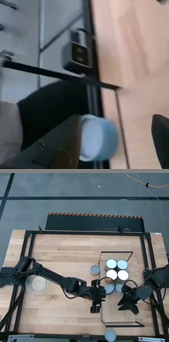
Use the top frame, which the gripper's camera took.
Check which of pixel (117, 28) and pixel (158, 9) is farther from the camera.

The farther one is pixel (117, 28).

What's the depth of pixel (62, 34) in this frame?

2165 mm from the camera.

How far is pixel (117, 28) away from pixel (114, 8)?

It comes to 48 mm.

